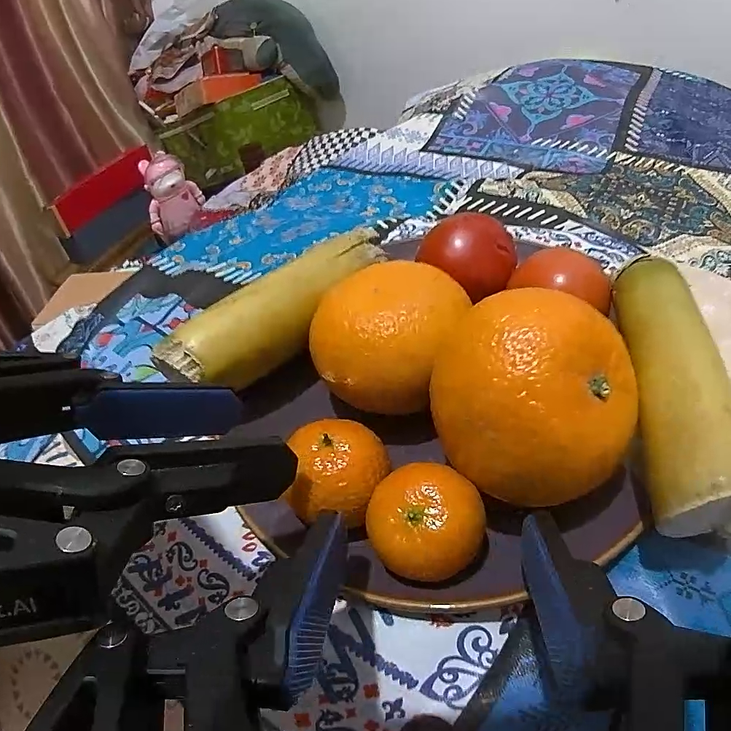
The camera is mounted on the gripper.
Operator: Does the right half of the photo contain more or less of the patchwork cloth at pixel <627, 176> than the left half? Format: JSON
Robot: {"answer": "more"}
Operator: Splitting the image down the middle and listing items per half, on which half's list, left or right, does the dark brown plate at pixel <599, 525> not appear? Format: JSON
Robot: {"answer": "left"}
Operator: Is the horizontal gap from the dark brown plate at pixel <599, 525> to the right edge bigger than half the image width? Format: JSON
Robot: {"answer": "no"}
